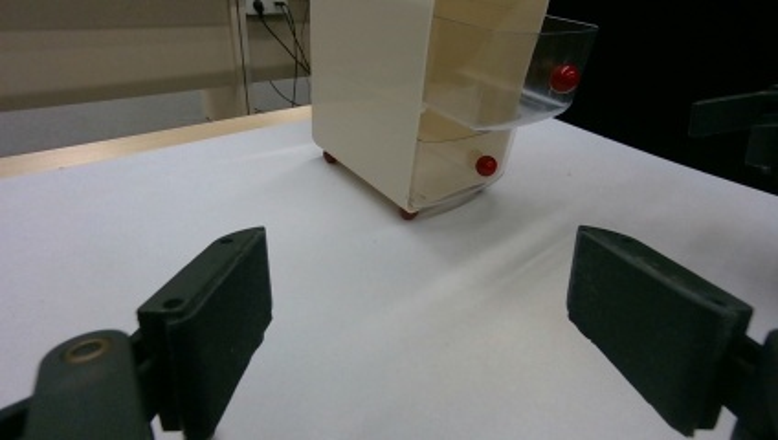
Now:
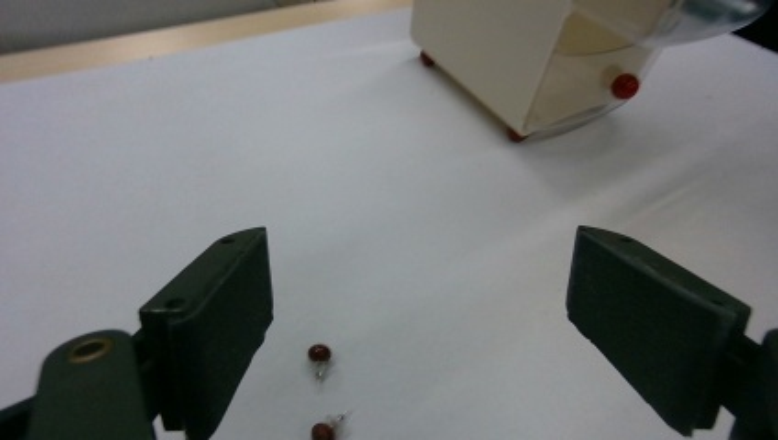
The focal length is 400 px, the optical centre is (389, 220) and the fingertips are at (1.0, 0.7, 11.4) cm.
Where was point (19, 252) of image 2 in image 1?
out of view
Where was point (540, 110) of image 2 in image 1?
[422, 190]
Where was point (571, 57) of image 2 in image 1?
[436, 144]
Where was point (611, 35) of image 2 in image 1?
[459, 125]
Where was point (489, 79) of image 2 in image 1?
[376, 168]
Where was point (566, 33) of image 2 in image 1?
[424, 125]
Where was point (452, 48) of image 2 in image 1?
[345, 145]
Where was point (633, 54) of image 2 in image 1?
[489, 139]
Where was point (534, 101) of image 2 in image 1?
[413, 181]
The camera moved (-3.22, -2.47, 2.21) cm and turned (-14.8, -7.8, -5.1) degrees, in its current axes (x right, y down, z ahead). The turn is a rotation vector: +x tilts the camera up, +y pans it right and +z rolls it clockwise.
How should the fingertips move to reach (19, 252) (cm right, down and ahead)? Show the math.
Same point in image 1: out of view, so can't triangulate
Depth by eye: about 23.1 cm
Right of the camera: about -21.6 cm
Down from the camera: about 1.9 cm
Offset = (right, down, depth) - fingertips = (-21.6, 1.9, 23.1) - (1.0, 0.7, 11.4) = (-22.6, 1.2, 11.7) cm
Would closing now pinch that exact spot? no
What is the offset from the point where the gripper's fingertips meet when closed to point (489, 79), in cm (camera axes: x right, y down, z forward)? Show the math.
Same point in image 1: (376, 168)
Lens distortion: small
Corrected for the turn = (376, 168) rotated by (14.8, 7.8, 5.1) degrees = (442, 58)
Disparity in x = 442 - 489 = -47 px
Pixels from centre = 442 - 389 = 53 px
Depth = (focal length * move right - pixels from centre * move ahead) / disparity = (400 * (-3.22) - 53 * 2.21) / (-47) = (-1288 - 117.13) / (-47) = -1405.13 / (-47) = 29.9 cm
Right of the camera = (x - centre x) * depth / focal length = (489 - 389) * 29.9 / 400 = 7.5 cm
Down from the camera = (y - centre y) * depth / focal length = (79 - 220) * 29.9 / 400 = -10.5 cm
Offset = (right, down, depth) - fingertips = (7.5, -10.5, 29.9) - (1.0, 0.7, 11.4) = (6.5, -11.2, 18.5) cm
Would closing now pinch that exact spot? no
